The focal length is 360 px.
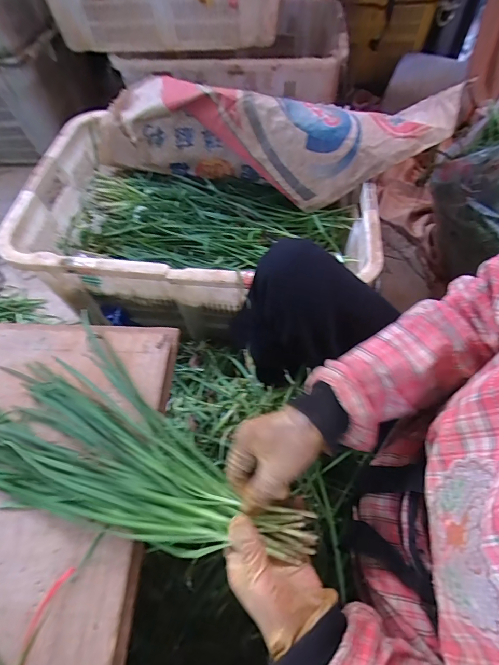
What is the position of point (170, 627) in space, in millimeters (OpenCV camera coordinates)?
(-121, 455, 555)

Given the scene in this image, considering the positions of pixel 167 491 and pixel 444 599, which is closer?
pixel 444 599

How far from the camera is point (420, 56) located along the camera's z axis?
1.210 m

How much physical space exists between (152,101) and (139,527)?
778 millimetres

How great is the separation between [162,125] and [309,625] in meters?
0.900

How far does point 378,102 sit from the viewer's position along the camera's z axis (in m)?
1.290

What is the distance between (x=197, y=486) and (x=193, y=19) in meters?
1.079

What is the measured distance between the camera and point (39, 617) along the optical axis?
1.131ft

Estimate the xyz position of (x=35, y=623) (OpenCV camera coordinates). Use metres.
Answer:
(-0.203, 0.276, 0.342)

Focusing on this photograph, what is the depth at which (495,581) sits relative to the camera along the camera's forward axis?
0.684ft

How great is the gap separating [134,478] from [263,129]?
2.109ft

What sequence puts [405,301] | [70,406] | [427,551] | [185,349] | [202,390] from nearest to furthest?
[427,551] < [70,406] < [202,390] < [185,349] < [405,301]

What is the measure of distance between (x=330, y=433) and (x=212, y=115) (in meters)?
0.683

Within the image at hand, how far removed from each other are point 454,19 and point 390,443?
1.440 metres

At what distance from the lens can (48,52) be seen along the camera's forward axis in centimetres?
107.2

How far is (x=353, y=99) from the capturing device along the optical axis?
53.46 inches

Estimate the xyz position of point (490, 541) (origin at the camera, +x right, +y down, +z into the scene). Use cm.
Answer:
(13.7, 11.9, 20.5)

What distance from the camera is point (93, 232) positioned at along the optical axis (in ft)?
2.450

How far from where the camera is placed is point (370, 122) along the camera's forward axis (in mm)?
690

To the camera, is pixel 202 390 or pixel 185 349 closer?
pixel 202 390

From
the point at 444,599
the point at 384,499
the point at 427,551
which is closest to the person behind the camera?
the point at 444,599

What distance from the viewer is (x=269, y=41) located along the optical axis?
112.5 cm

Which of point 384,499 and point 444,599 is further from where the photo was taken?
point 384,499
